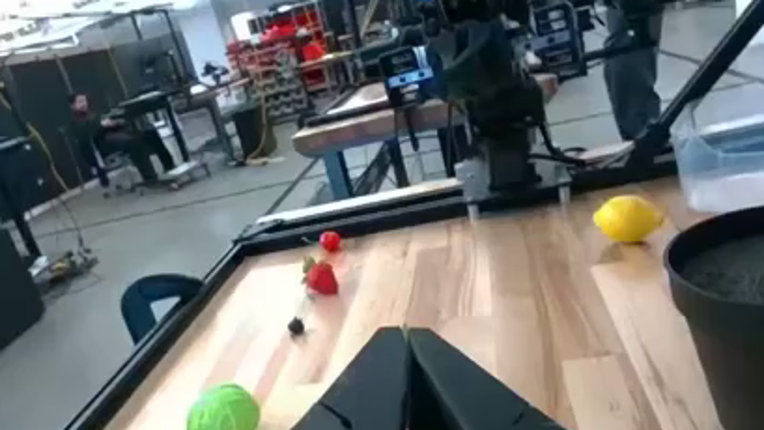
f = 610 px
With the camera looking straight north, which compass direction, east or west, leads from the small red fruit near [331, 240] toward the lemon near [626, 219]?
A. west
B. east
B. east
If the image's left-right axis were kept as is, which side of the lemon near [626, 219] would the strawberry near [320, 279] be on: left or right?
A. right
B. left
B. left
